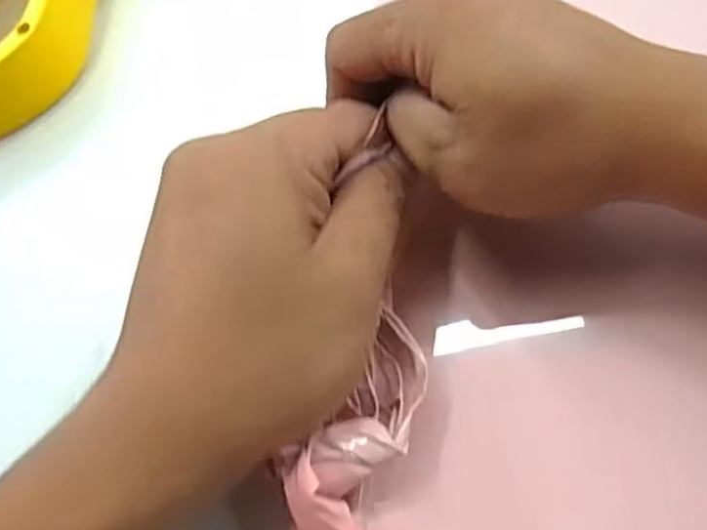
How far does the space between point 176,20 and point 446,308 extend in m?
0.22

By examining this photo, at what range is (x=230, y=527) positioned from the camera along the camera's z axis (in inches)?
8.83

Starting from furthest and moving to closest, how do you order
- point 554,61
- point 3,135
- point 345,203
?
point 3,135
point 345,203
point 554,61

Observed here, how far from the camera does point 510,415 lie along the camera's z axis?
0.22 m

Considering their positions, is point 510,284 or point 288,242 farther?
point 510,284

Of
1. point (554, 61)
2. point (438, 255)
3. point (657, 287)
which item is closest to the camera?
point (554, 61)

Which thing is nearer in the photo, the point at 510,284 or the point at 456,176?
the point at 456,176

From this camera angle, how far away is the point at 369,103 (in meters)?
0.21

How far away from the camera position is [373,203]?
7.84 inches

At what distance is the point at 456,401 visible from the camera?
22.4 cm

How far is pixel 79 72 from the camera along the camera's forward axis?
350 mm

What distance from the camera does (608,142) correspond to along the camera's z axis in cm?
17.8

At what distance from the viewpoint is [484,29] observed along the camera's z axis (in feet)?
0.58

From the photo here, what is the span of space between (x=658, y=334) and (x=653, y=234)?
3.6 cm

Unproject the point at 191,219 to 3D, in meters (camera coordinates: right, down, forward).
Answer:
(-0.039, -0.012, 0.179)

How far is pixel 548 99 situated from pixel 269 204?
79 mm

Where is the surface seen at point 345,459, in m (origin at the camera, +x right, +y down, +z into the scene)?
(-0.001, 0.055, 0.199)

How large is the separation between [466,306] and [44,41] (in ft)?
0.78

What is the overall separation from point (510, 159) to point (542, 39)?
1.36 inches

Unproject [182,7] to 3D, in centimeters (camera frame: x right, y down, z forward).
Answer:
(-8.6, -13.4, 36.0)

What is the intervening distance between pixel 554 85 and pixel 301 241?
7.9 centimetres

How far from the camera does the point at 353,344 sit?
0.616ft

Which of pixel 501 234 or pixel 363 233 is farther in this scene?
pixel 501 234
